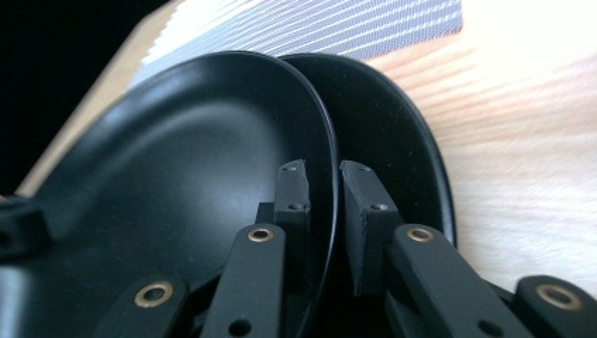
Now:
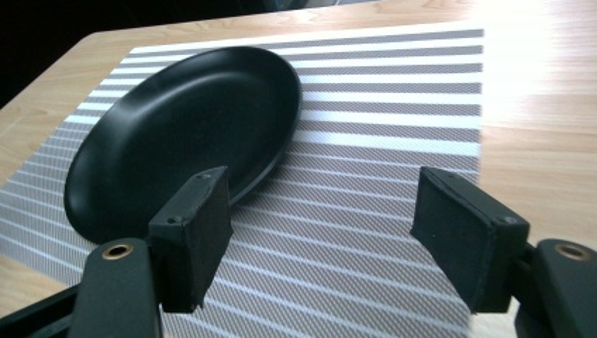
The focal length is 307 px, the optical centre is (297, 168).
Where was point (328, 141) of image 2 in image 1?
out of view
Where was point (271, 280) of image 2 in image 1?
[315, 37]
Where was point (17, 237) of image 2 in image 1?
hidden
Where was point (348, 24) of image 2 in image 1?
out of view
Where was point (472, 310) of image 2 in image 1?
on the gripper
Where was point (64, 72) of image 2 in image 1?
[137, 50]
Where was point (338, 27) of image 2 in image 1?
out of view
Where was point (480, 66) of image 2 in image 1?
out of view
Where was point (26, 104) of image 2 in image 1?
[118, 78]
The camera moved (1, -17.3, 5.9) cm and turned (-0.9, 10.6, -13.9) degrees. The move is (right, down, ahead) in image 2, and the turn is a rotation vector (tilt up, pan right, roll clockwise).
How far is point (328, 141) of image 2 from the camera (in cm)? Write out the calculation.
Same point in image 1: out of view, so can't triangulate
Estimated depth ≈ 23.3 cm
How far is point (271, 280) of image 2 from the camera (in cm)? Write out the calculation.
Same point in image 1: (315, 37)
Lens distortion: small
With the camera's turn undone = (315, 37) rotated by (0.9, -10.6, 13.9) degrees = (290, 33)
Disparity in y = 33 - 280 = -247 px
Pixels from centre = 33 - 168 = -135 px
Depth = (focal length · move down - pixels from centre · move ahead) / disparity = (307 · (-17.3) - (-135) · 5.9) / (-247) = (-5311.1 - (-796.5)) / (-247) = -4514.6 / (-247) = 18.3 cm
